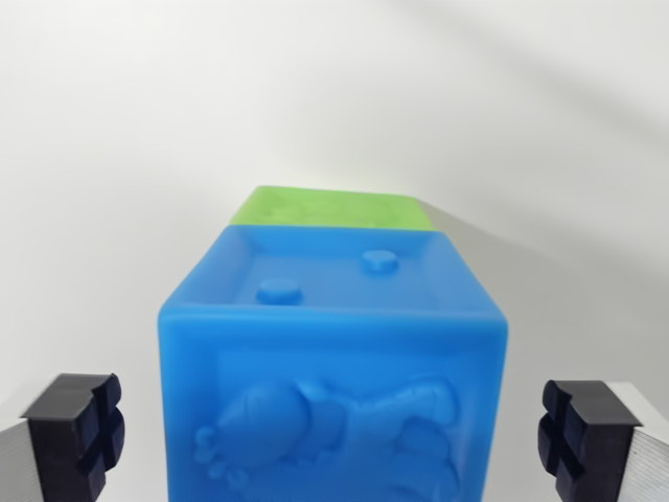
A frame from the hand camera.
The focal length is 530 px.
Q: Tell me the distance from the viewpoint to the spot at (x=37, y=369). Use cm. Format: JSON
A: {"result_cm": 19.7}
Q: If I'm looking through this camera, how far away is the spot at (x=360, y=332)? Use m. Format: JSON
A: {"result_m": 0.083}
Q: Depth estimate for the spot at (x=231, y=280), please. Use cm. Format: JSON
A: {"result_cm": 9.4}
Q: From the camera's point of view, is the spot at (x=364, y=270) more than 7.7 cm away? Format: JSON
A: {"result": true}
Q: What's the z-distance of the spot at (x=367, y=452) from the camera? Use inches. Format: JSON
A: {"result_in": 3.5}
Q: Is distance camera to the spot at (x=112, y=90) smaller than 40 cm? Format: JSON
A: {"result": true}
